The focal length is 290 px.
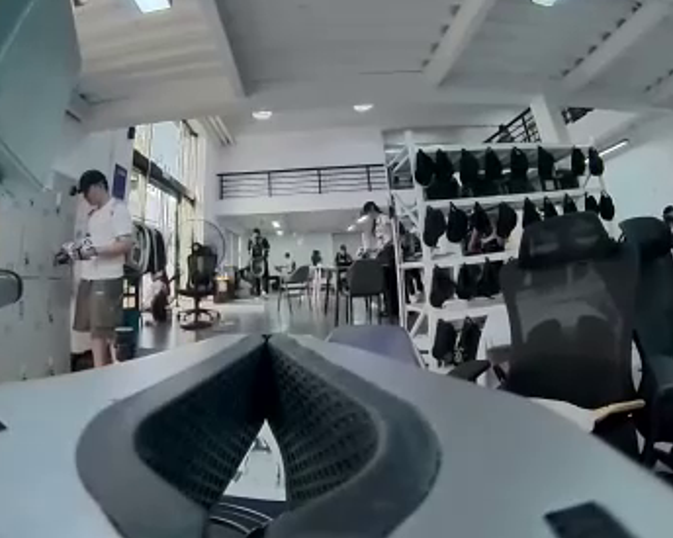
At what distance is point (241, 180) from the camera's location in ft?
15.749

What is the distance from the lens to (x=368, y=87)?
265.3cm

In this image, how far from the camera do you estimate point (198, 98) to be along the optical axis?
7.720 ft

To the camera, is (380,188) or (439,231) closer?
(439,231)

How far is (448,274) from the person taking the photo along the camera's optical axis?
2142 millimetres

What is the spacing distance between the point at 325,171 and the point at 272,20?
10.639ft

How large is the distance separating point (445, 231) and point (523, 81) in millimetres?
2385

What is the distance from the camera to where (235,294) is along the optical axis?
201.03 inches

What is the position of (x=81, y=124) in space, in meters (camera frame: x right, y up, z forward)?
(-2.888, 1.536, 2.284)

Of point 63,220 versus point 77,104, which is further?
point 77,104

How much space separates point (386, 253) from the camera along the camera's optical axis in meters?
3.663

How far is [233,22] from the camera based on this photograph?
164.8cm

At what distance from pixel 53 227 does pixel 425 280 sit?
293.1 centimetres

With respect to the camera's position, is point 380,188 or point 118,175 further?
point 380,188

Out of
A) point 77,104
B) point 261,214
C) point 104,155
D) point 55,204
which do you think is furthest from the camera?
point 261,214

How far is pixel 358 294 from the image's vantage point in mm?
3469

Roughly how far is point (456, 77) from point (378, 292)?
2.517 meters

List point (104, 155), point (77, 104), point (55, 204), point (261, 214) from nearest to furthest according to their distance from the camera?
point (55, 204) → point (77, 104) → point (104, 155) → point (261, 214)

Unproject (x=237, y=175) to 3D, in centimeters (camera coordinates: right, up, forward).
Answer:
(-170.8, 161.8, 478.0)

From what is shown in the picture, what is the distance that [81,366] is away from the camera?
2035 millimetres

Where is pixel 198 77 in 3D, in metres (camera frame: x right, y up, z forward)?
(-1.317, 1.869, 2.279)

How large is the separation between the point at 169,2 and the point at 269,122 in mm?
3467

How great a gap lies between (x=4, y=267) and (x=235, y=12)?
8.322ft
